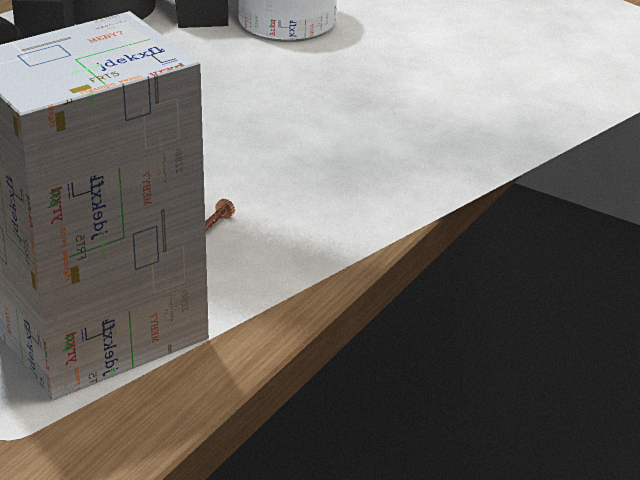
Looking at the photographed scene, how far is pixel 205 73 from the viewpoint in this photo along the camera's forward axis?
996 mm

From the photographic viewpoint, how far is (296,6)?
3.349 feet

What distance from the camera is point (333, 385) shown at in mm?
2070

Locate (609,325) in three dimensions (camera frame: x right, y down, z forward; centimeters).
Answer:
(45.3, 13.4, 220.4)

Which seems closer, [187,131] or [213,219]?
[187,131]

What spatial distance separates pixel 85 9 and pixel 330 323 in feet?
1.31

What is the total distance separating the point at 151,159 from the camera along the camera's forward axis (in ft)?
2.18

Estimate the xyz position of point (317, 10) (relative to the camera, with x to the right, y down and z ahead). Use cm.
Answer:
(-0.2, -16.8, 103.0)

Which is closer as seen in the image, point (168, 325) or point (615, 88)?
point (168, 325)

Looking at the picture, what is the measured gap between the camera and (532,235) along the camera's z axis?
2.41m

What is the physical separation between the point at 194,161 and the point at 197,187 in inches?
0.60

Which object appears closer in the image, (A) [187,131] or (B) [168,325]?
(A) [187,131]

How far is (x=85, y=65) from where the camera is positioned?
0.65m

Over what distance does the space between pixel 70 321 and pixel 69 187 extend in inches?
2.94

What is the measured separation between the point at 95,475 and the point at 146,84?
0.18 meters

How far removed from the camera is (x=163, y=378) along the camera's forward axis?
2.358 feet

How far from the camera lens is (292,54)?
40.31 inches
